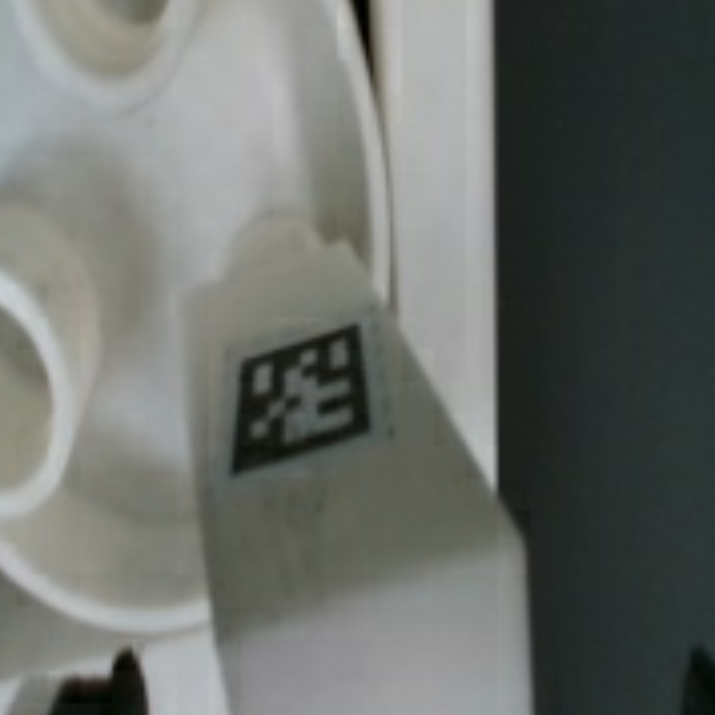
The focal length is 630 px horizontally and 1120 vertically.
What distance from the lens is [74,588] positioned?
14.1 cm

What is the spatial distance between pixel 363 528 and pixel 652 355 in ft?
0.412

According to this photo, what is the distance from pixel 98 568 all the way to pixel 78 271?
0.125 ft

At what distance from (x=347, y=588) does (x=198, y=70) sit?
0.281 feet

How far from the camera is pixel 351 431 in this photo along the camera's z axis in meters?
0.087

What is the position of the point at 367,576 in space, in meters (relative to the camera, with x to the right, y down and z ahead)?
(0.001, 0.014, 0.070)

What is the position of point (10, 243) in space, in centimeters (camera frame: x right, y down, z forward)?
(-7.0, -1.3, 13.1)

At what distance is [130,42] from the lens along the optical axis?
0.400ft

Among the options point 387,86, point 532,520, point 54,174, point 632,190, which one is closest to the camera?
point 387,86

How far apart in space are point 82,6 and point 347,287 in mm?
60

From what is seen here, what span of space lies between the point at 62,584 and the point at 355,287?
3.10 inches

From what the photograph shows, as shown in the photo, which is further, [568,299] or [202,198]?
[568,299]

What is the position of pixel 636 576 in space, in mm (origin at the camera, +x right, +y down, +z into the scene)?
(84, 37, 190)

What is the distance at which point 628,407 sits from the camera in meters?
0.175

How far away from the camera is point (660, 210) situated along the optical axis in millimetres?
161

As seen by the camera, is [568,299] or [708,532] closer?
[568,299]

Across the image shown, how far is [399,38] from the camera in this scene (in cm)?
11.5

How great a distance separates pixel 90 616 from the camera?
0.465ft

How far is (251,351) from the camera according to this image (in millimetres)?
106

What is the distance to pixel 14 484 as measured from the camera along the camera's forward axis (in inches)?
5.31

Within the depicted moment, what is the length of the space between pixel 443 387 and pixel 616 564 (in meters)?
0.086

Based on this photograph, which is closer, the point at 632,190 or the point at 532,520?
the point at 632,190

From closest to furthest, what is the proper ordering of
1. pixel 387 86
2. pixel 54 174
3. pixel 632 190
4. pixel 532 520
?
pixel 387 86 → pixel 54 174 → pixel 632 190 → pixel 532 520
